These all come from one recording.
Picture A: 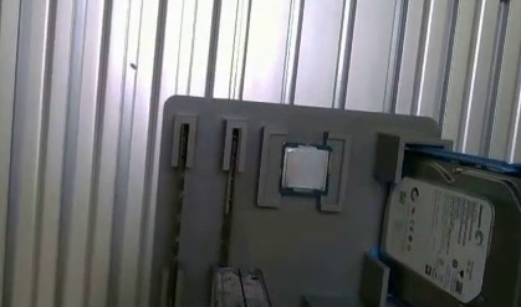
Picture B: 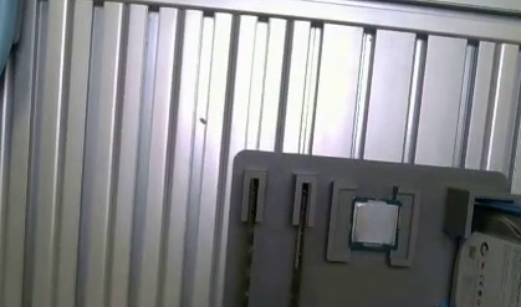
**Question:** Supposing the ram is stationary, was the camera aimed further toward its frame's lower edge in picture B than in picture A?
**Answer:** no

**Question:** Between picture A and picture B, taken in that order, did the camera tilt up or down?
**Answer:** up

